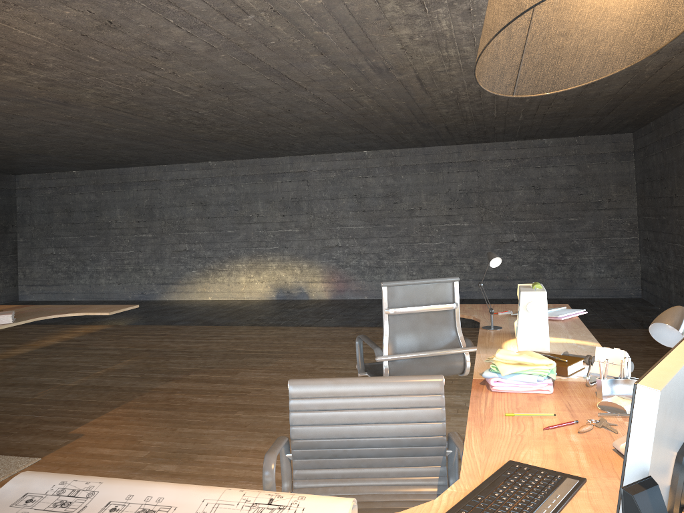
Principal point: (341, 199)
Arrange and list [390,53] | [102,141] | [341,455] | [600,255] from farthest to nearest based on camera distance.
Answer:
[600,255], [102,141], [390,53], [341,455]

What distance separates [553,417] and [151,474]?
7.78 feet

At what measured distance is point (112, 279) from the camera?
1161 cm

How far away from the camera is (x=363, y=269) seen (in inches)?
407

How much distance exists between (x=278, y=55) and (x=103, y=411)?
2.90 metres

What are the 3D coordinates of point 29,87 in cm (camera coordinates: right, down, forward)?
(-253, -91, 477)

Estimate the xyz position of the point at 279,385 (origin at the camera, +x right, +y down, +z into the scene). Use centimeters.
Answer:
(-51, 153, 485)

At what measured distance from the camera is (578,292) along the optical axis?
31.0 ft

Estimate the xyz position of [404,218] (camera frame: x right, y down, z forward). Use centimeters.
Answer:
(108, 33, 1019)

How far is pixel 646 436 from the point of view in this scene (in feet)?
2.48

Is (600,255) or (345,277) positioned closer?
(600,255)

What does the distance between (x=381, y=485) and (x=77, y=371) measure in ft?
15.4

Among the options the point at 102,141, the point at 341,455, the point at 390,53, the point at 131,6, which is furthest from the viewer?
the point at 102,141

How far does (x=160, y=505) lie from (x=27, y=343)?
685 centimetres

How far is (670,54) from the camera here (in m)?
4.55

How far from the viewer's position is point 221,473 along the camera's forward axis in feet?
10.5

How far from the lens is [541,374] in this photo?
78.5 inches

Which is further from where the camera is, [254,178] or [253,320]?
[254,178]

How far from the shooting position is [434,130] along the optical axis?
26.8ft

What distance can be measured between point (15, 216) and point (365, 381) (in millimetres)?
12390

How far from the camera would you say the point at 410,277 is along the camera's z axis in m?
10.1

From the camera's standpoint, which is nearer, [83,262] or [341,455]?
[341,455]

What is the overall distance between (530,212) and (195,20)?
753 centimetres
